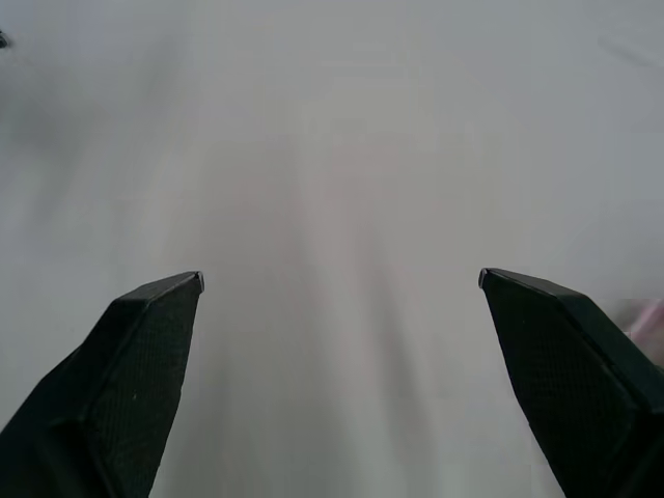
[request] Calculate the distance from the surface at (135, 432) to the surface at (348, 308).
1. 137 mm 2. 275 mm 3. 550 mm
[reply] 1
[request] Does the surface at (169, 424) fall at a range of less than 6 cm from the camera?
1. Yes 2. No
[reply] 2
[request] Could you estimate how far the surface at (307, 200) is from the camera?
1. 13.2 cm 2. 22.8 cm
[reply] 2
